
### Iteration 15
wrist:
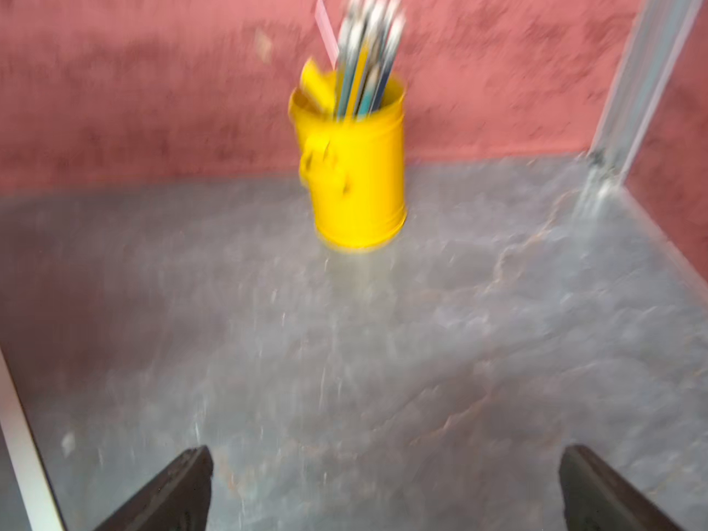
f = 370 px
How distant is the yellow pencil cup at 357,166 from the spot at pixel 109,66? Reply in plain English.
About 309 millimeters, straight-line.
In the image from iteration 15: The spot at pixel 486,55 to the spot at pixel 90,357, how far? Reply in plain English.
That's roughly 447 millimeters.

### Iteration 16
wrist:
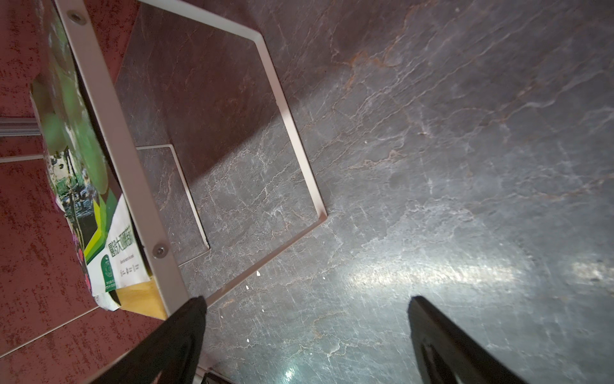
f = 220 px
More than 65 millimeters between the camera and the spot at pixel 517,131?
yes

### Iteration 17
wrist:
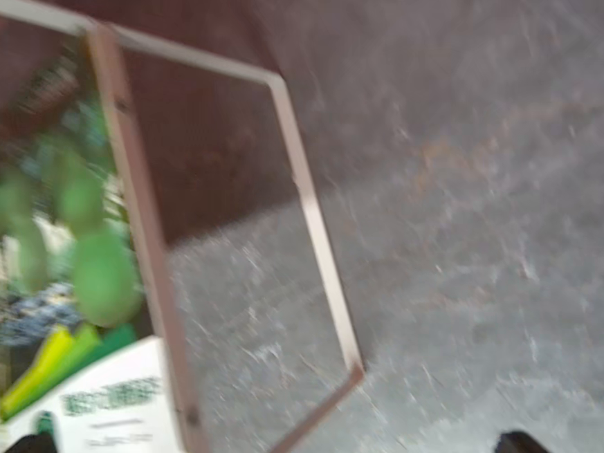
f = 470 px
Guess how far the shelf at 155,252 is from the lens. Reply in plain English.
That's 192 millimeters.
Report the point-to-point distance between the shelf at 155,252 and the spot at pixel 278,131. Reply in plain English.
Best guess: 171 millimeters.
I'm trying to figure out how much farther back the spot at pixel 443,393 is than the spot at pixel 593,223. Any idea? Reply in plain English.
My estimate is 47 millimeters.
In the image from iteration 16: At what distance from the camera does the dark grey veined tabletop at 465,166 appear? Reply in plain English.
Somewhere near 157 millimeters.

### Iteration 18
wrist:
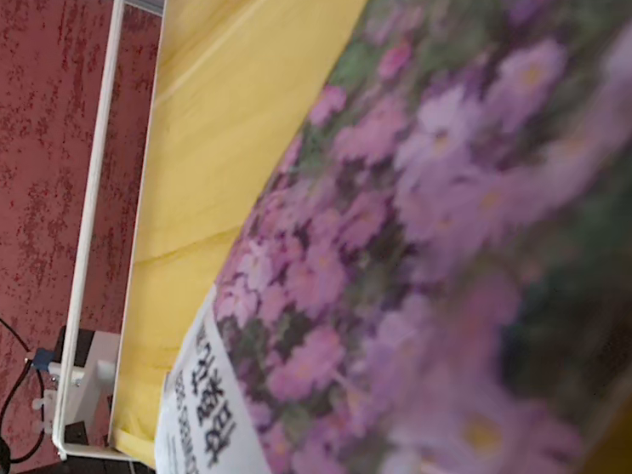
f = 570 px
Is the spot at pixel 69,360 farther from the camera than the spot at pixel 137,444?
yes
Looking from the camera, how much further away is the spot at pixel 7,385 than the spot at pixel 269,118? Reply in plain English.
About 411 millimeters further away.
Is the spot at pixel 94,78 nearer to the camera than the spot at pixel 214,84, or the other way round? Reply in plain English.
The spot at pixel 214,84, I think.

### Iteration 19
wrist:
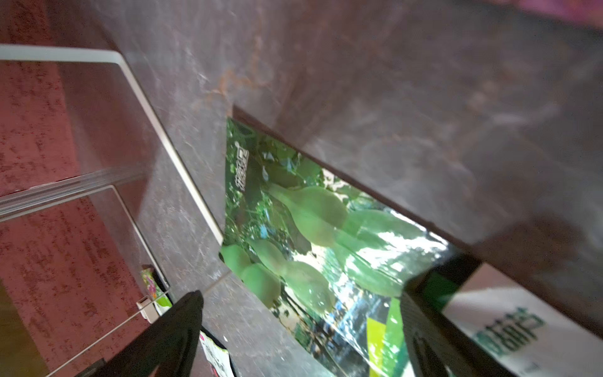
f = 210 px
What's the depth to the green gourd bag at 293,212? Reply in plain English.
Approximately 117 millimeters.
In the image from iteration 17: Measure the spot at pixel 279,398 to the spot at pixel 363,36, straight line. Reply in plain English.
Roughly 250 millimeters in a straight line.
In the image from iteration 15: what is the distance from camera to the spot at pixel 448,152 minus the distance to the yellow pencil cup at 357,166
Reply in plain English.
Roughly 172 millimeters.
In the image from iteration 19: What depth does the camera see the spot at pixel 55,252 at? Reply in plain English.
Around 596 millimeters.
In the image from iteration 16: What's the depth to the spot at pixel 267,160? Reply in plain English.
Approximately 274 millimeters.
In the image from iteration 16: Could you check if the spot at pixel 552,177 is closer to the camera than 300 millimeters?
yes
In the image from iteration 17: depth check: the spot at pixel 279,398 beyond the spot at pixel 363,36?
yes
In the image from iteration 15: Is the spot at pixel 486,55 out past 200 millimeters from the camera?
yes
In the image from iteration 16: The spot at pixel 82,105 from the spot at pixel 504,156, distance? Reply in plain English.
Straight line: 256 millimeters.
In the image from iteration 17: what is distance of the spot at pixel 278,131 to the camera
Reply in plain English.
It's about 339 millimeters away.
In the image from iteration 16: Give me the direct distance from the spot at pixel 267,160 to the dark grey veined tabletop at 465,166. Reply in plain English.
About 202 millimeters apart.
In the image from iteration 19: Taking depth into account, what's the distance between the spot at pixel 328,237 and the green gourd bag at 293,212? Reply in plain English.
Just about 23 millimeters.
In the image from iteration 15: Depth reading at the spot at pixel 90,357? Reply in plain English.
Its depth is about 294 millimeters.
